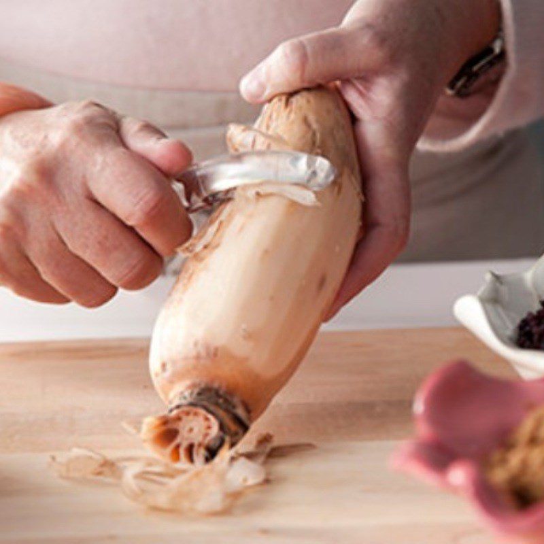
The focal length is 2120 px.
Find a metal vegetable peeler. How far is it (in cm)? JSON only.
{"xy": [251, 173], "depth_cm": 99.2}
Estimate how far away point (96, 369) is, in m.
1.099
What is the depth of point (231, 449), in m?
0.954
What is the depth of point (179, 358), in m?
0.966
